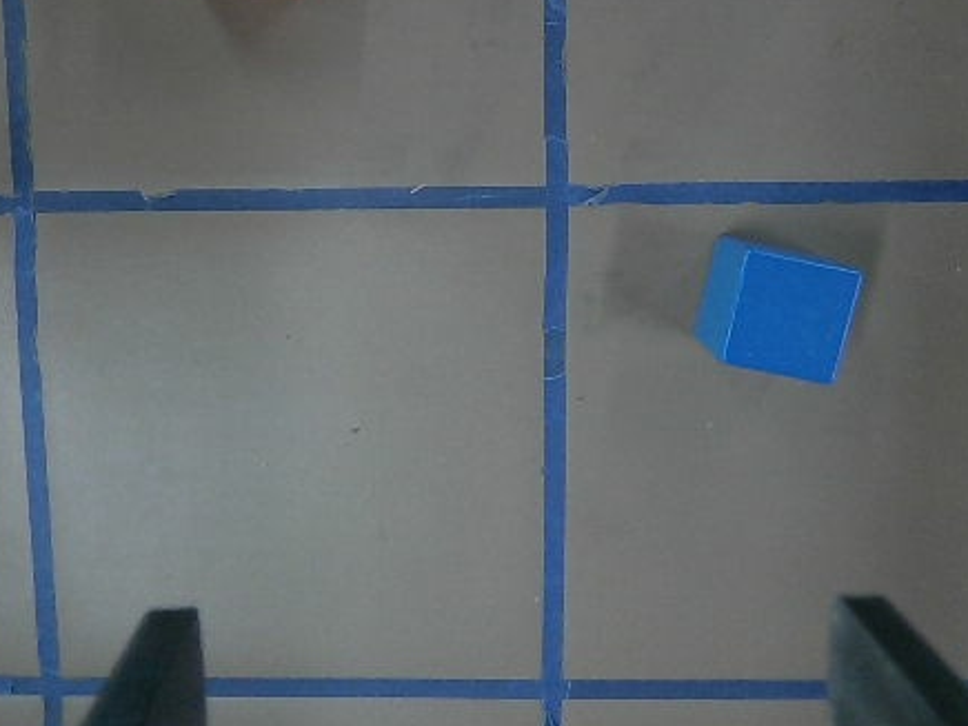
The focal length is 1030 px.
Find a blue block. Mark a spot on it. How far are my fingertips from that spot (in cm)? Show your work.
Where the fingertips would meet: at (508, 624), depth ~ 16.0 cm
Blue block: at (775, 309), depth ~ 42.1 cm
Forward = object depth - fingertip depth = 42.1 - 16.0 = 26.1 cm
Right of the fingertips ~ 12.8 cm
Down from the fingertips ~ -3.5 cm
Total distance = sqrt(forward**2 + right**2 + down**2) = sqrt(26.1**2 + 12.8**2 + (-3.5)**2) = 29.3 cm
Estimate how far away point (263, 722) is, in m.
0.506
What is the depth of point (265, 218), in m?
0.475
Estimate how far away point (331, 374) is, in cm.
48.3
